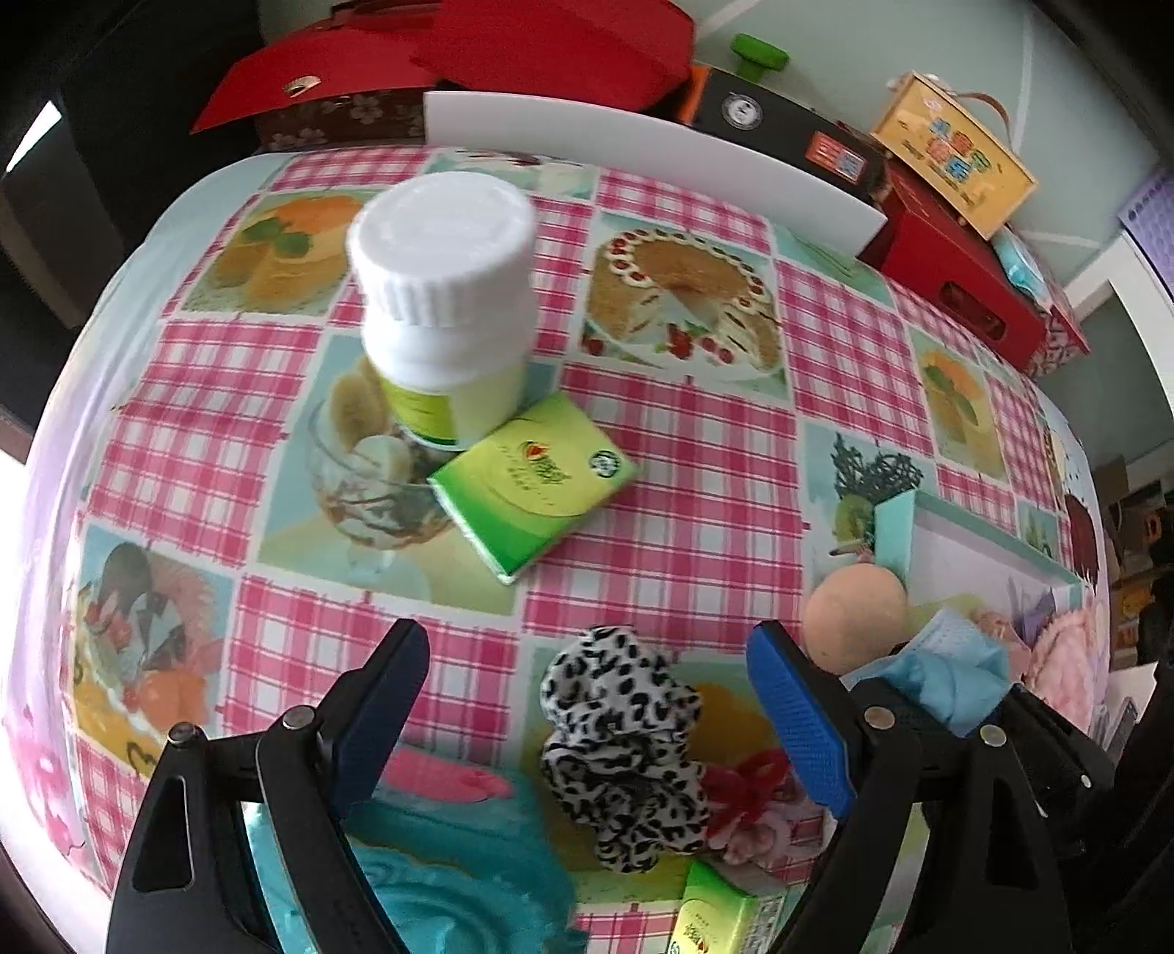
Question: Where would the mask at (947,676) land, bottom or top, once the image is given a quarter-turn clockwise?
Answer: Bottom.

Question: If the camera image were flipped horizontally, on which side of the leopard-print scrunchie at (624,734) would the mask at (947,676) appear, left or right?
Answer: Left.

